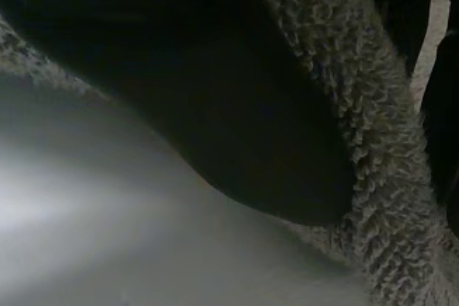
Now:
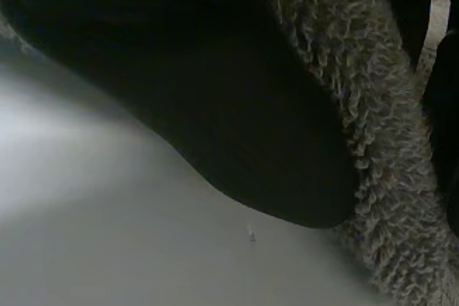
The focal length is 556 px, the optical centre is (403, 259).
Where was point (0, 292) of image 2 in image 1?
out of view
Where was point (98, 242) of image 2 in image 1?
out of view
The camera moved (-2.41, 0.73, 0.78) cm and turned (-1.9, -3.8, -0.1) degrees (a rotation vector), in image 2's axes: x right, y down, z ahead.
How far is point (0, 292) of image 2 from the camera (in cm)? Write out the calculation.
Match in image 1: out of view, so can't triangulate
Depth ~ 9.3 cm
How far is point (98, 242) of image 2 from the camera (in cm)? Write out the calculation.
Match in image 1: out of view, so can't triangulate
Depth ~ 10.5 cm
